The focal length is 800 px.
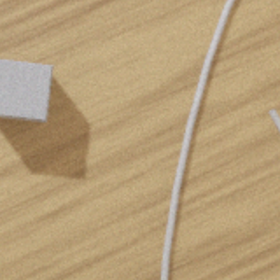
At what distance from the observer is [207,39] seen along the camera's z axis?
36.0 centimetres

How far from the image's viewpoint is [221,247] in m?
0.362

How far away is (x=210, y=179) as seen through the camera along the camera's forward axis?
1.185ft

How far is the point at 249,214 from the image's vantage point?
36.5cm

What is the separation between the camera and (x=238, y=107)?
1.191 feet

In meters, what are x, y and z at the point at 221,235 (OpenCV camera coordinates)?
(0.036, 0.042, 0.362)

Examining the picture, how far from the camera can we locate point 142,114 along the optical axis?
35.5 centimetres

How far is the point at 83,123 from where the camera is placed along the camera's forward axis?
35.0 centimetres

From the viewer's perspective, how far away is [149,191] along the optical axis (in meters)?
0.356

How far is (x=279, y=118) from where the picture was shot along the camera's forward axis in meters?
0.364
